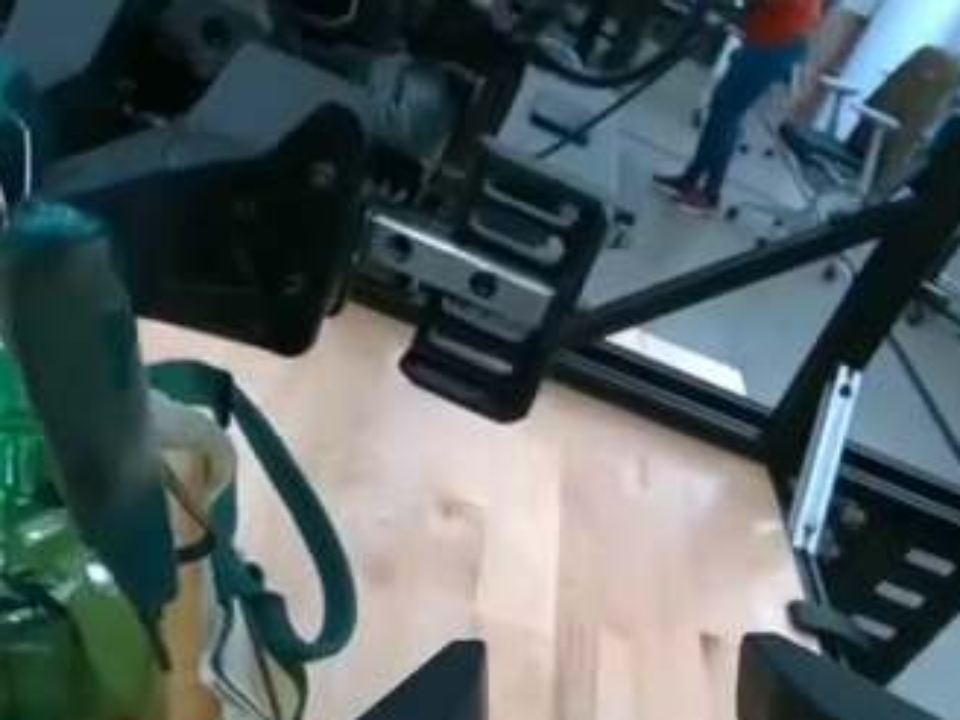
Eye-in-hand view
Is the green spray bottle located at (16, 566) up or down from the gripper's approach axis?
down

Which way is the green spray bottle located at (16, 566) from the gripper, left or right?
left

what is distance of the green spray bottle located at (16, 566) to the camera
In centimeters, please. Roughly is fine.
27 cm

